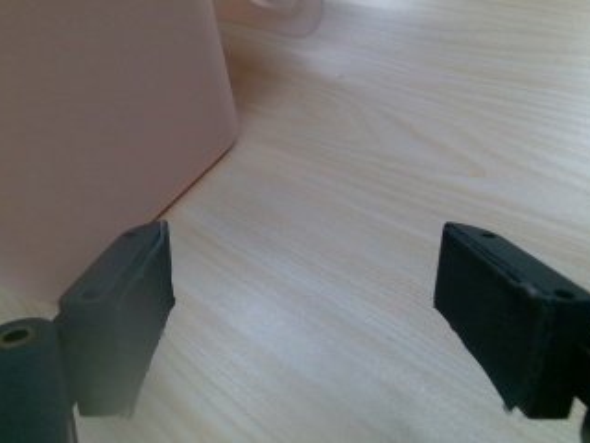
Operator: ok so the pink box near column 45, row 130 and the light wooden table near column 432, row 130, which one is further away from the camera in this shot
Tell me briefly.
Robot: That would be the light wooden table.
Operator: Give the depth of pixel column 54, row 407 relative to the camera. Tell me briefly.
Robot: It's roughly 0.05m from the lens.
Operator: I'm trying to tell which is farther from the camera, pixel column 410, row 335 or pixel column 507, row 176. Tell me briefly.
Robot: Pixel column 507, row 176 sits farther back.
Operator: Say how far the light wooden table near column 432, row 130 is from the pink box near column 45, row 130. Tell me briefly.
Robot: 0.19m
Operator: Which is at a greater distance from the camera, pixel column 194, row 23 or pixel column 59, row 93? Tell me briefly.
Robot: pixel column 194, row 23
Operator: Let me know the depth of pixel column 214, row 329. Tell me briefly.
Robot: The depth is 0.17m.
